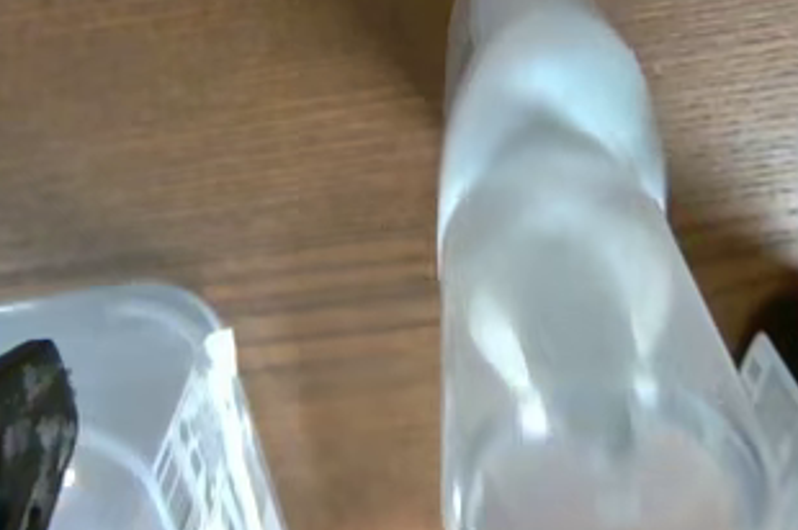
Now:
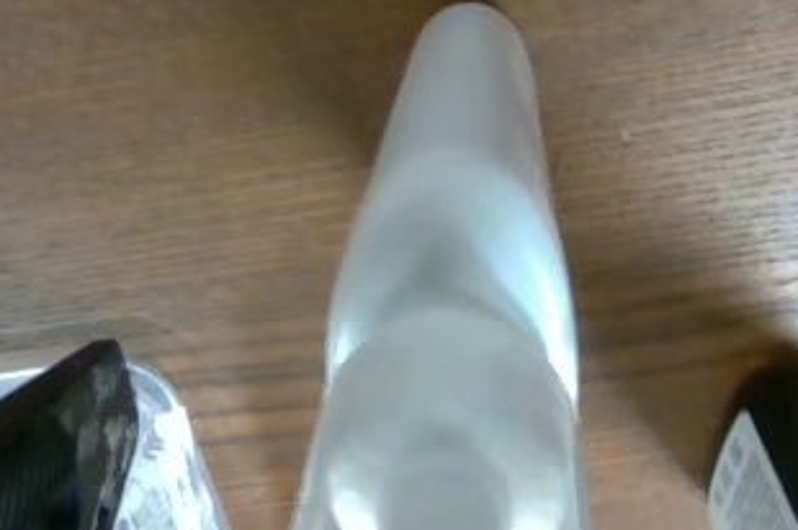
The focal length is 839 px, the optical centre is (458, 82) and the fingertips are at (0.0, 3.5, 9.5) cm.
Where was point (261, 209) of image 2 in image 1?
[308, 138]
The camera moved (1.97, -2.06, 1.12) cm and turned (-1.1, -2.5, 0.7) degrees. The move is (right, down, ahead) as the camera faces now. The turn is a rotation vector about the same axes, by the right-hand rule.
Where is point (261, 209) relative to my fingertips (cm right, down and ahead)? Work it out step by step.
In image 1: (308, 138)
Lens distortion: small
Without the rotation = (308, 138) rotated by (1.1, 2.5, -0.7) degrees = (346, 123)
Shift in y = 123 − 209 = -86 px
Pixels from centre = 123 − 82 = 41 px
Depth = (focal length × move down − pixels from centre × move ahead) ÷ shift = (839 × (-2.06) − 41 × 1.12) ÷ (-86) = (-1728.34 − 45.92) ÷ (-86) = -1774.26 ÷ (-86) = 20.6 cm
Right of the camera = (x − centre x) × depth ÷ focal length = (261 − 458) × 20.6 ÷ 839 = -4.8 cm
Down from the camera = (y − centre y) × depth ÷ focal length = (209 − 82) × 20.6 ÷ 839 = 3.1 cm
From the fingertips = (right, down, depth) − fingertips = (-4.8, 3.1, 20.6) − (0.0, 3.5, 9.5) = (-4.8, -0.4, 11.1) cm
Is that point where the fingertips would close? no
